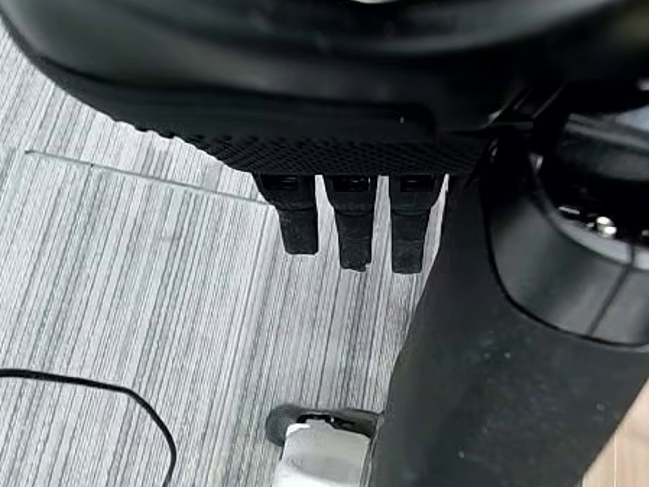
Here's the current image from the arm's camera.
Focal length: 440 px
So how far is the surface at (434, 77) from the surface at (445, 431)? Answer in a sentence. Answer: They're about 4.8 cm apart.
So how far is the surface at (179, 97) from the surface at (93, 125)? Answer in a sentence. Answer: They're about 74.5 cm apart.
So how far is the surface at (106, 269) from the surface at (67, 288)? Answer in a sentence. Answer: They're about 5.2 cm apart.
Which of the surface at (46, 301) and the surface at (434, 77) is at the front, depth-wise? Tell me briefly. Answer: The surface at (434, 77).
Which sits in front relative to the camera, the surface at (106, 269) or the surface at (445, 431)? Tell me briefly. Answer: The surface at (445, 431), I think.
